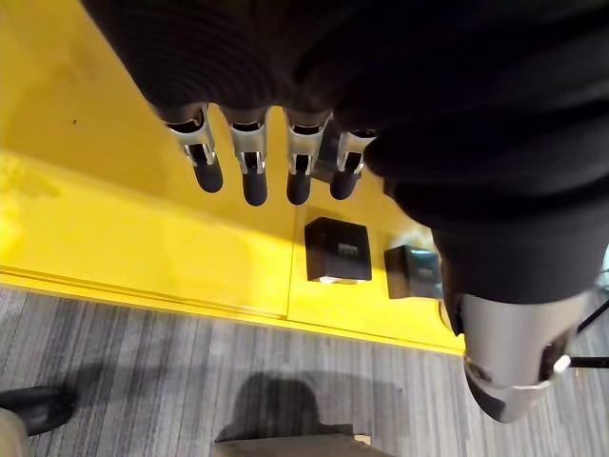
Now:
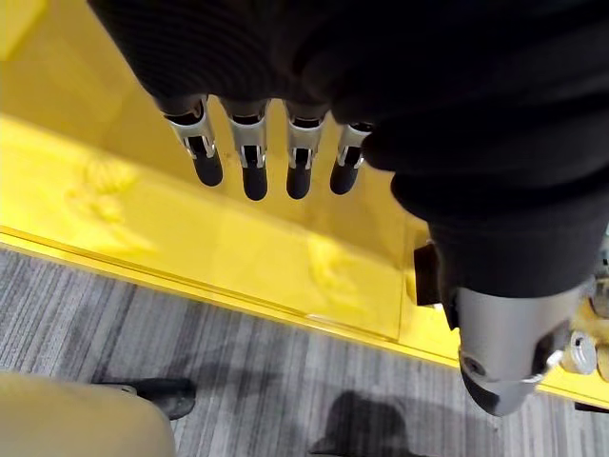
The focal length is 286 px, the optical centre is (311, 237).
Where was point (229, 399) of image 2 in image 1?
[118, 400]
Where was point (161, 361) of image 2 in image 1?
[25, 369]
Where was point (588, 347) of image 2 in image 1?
hidden
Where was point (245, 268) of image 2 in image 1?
[102, 254]
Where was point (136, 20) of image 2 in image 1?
on the gripper
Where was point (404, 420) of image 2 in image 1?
[314, 393]
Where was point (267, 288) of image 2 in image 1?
[133, 274]
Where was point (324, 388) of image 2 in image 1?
[231, 374]
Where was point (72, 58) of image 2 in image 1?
out of view
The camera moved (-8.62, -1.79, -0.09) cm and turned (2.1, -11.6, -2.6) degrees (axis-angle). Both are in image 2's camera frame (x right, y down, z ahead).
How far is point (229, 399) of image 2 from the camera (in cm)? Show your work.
Match in image 1: (118, 400)
Lens distortion: small
Corrected for the turn = (118, 400) rotated by (-2.1, 11.6, 2.6) degrees = (184, 389)
Disparity in x = 184 - 229 = -45 px
Pixels from centre = 184 - 311 = -127 px
Depth = (focal length · move right - pixels from centre · move ahead) / disparity = (286 · (-8.62) - (-127) · (-0.09)) / (-45) = (-2465.32 - 11.43) / (-45) = -2476.75 / (-45) = 55.0 cm
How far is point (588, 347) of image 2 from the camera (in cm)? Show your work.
Match in image 1: hidden, so can't triangulate
Depth by eye ≈ 58.8 cm
